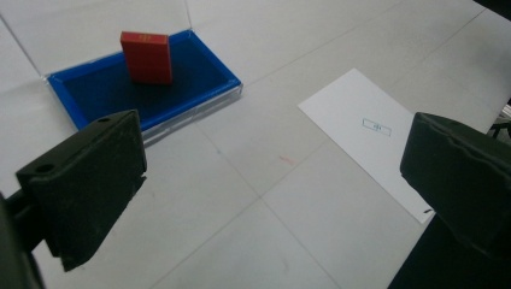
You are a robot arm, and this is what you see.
Say the blue tray @ 97,90 is blown leftward. Does it drift toward the edge or the middle of the image?
the edge
If a pan meant to centre the small red block @ 146,48 went the right way but far too far, which edge of the view would the small red block @ 146,48 drift toward, left or right?
right
Stitching this image onto the left end of a panorama, would the small red block @ 146,48 sit nearer the stitch line than the far edge?
no
